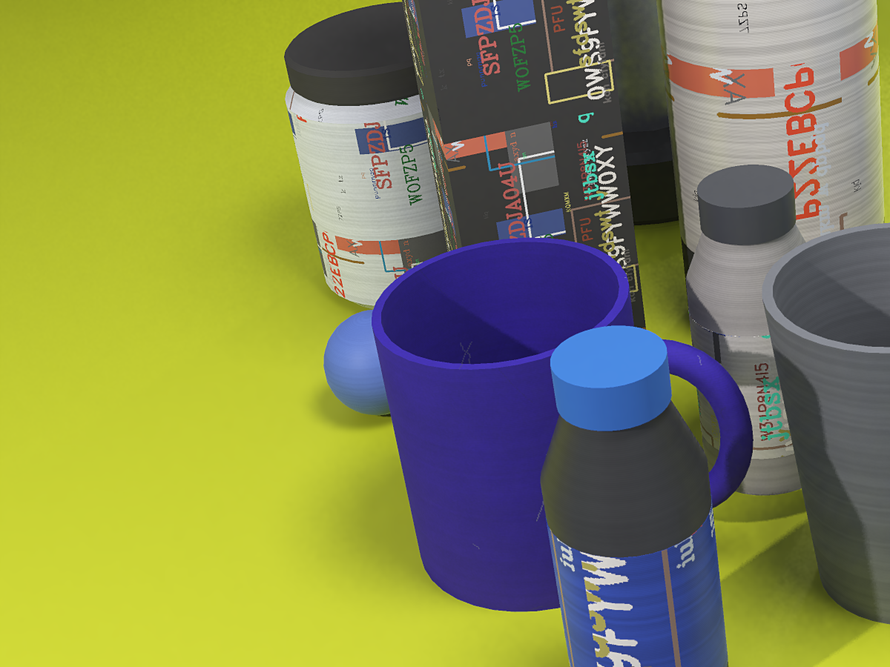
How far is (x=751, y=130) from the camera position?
0.594 metres

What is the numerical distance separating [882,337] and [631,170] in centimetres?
23.2

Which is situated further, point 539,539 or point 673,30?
point 673,30

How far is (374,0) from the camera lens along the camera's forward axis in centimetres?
106.8

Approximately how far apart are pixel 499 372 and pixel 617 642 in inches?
3.37

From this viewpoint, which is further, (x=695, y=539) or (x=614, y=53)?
(x=614, y=53)

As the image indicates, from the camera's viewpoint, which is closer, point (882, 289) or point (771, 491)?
point (882, 289)

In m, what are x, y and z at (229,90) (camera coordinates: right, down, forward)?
(-0.122, -0.138, 0.974)

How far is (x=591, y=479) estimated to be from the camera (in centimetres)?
44.0

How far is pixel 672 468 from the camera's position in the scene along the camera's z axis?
1.446 feet

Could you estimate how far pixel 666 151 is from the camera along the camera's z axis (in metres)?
0.734

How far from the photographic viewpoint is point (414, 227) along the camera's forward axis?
0.694 metres

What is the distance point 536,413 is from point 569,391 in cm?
7.1

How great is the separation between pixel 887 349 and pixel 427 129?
24.8cm

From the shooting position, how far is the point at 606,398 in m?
0.429

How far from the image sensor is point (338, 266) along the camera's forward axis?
2.358ft

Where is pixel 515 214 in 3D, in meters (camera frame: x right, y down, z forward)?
(0.025, -0.042, 0.610)
